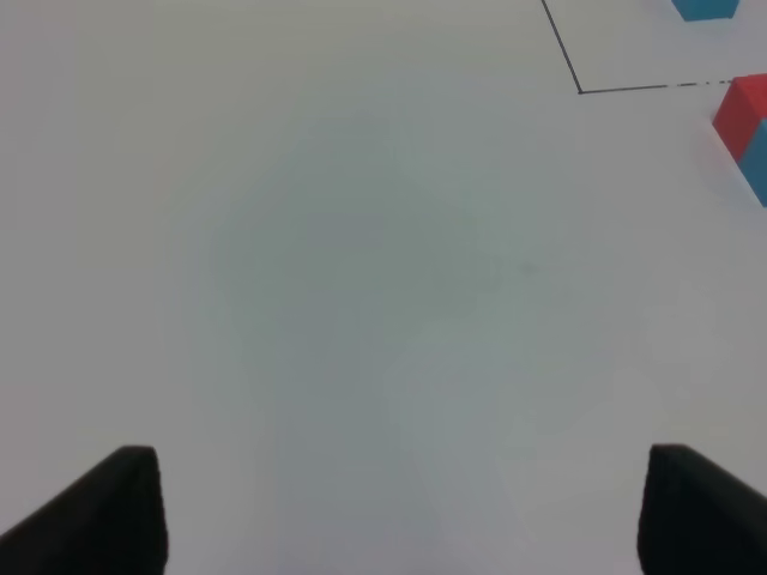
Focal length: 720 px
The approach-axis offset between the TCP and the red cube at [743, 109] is 0.37 m.
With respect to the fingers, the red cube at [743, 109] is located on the right.
